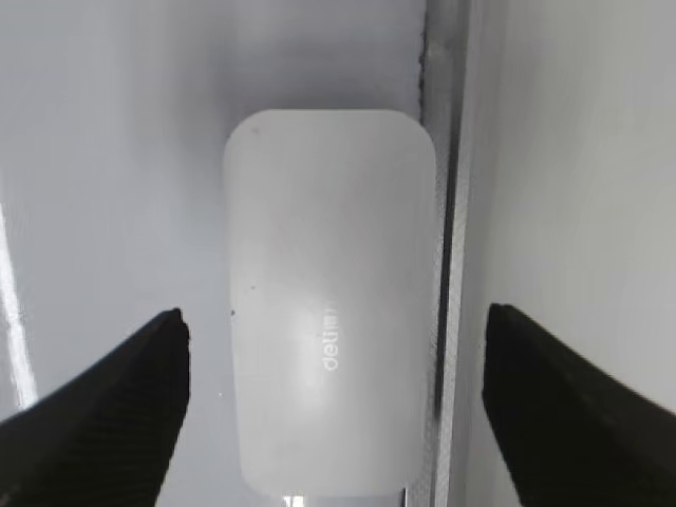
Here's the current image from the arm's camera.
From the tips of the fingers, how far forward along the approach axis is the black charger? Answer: no black charger visible
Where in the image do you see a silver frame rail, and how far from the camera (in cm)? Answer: (449, 210), 19.1 cm
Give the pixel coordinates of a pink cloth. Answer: can't see any pink cloth
